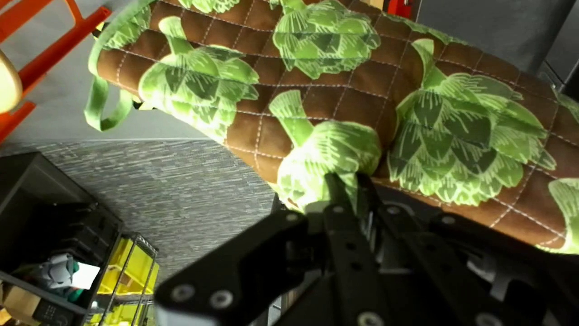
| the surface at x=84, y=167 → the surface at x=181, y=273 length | 247 cm |
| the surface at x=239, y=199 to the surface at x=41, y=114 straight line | 127 cm |
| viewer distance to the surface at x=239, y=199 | 238 cm |
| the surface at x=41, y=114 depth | 187 cm |
